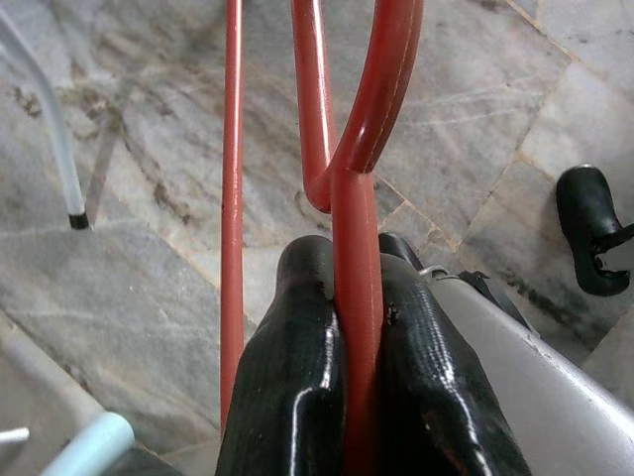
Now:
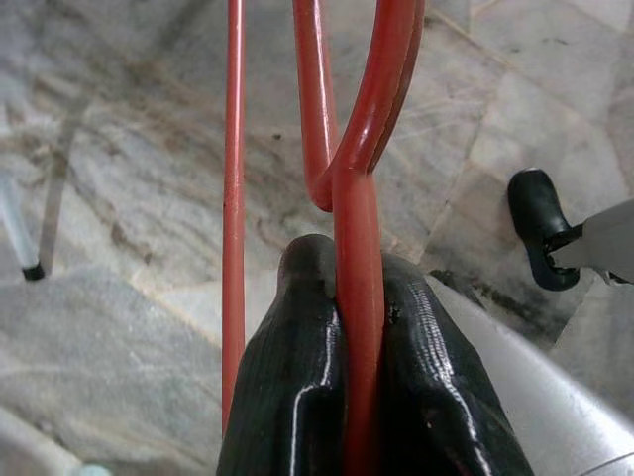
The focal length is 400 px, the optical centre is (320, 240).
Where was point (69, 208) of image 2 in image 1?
[118, 163]
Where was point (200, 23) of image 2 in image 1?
out of view
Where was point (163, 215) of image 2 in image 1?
[205, 178]
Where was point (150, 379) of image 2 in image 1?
[175, 337]
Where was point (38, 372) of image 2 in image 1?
[73, 317]
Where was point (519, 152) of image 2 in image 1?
[574, 147]
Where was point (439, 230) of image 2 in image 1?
[479, 221]
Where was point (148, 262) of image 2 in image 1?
[186, 223]
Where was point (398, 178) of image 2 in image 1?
[444, 163]
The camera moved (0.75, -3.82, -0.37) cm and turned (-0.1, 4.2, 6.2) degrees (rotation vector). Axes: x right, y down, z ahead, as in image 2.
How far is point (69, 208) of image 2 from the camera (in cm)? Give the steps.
In image 1: (118, 163)
Lens distortion: small
Without the rotation = (118, 163) rotated by (0.1, -4.2, -6.2) degrees = (72, 184)
Parallax in y = 184 - 208 = -24 px
Pixels from centre = 184 - 240 = -56 px
Depth = (focal length * move down - pixels from centre * move ahead) / parallax = (400 * (-3.82) - (-56) * (-0.37)) / (-24) = (-1528 - 20.72) / (-24) = -1548.72 / (-24) = 64.5 cm
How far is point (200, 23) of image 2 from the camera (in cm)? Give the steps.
In image 1: out of view, so can't triangulate
Depth: about 60.9 cm
